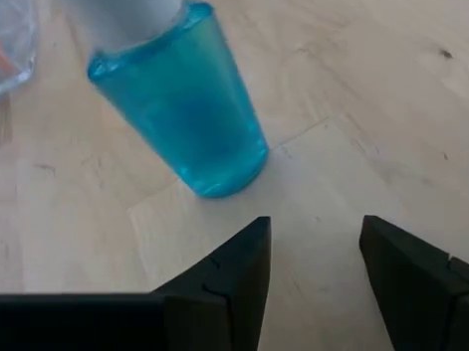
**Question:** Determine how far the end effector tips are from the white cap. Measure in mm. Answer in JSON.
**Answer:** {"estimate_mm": 81}

